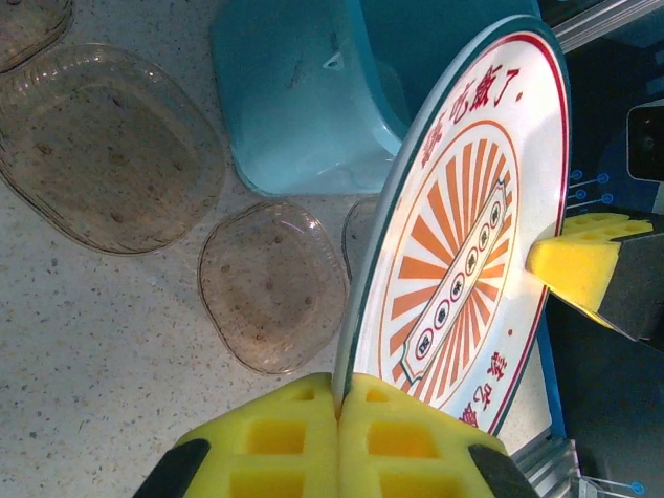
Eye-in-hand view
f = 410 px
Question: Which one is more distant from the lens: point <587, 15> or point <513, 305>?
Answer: point <587, 15>

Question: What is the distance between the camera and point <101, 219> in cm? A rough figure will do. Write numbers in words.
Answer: twenty-nine centimetres

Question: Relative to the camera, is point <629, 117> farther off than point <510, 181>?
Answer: yes

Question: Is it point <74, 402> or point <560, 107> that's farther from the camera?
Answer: point <74, 402>

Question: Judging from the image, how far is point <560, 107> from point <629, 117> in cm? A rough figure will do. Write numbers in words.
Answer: eleven centimetres

